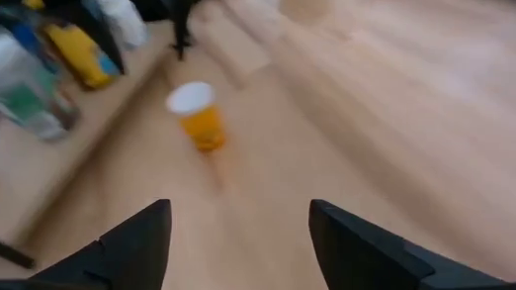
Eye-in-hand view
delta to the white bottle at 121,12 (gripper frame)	146 millimeters left, then 88 millimeters up, then 407 millimeters forward
